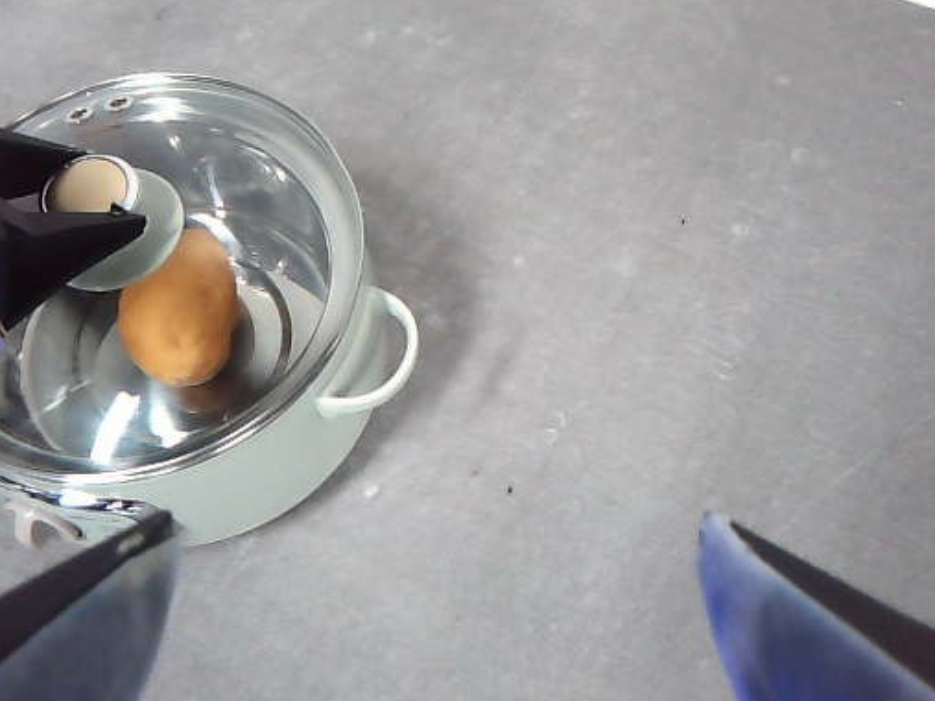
<question>How far to the left or right of where the gripper is pointing is the potato near 177,308? Answer in a sentence.</question>
<answer>The lateral shift required before the jaws line up with the potato near 177,308 is 14.1 cm left.</answer>
<question>Camera-to-potato near 177,308 range? Answer in a sentence.</question>
<answer>From the viewpoint of this photo, the potato near 177,308 is 45.0 cm away.</answer>
